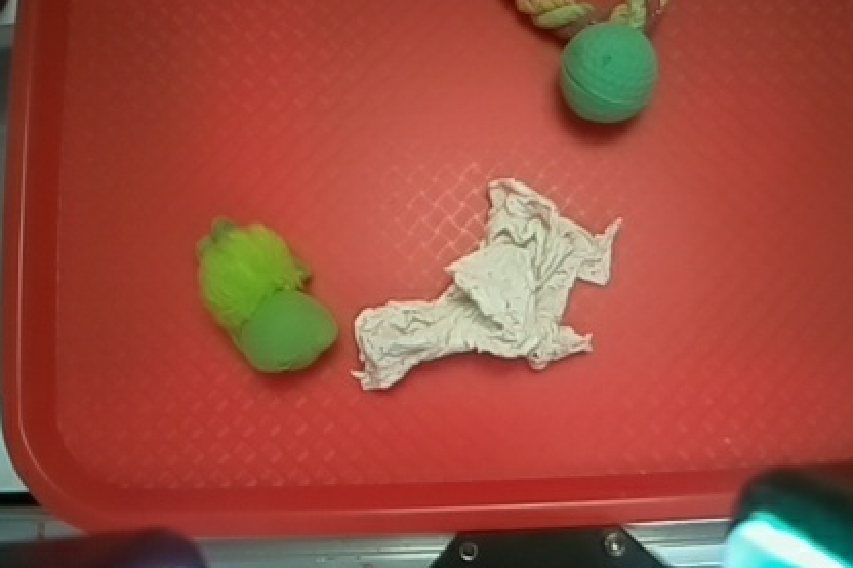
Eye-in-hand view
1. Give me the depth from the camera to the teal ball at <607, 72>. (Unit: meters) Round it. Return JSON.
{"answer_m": 0.27}
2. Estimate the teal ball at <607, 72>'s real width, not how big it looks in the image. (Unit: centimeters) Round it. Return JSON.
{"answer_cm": 4}
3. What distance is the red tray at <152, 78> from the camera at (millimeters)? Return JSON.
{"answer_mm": 305}
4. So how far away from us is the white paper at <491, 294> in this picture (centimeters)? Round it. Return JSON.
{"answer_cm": 27}
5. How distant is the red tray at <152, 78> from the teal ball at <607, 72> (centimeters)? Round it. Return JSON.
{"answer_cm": 21}
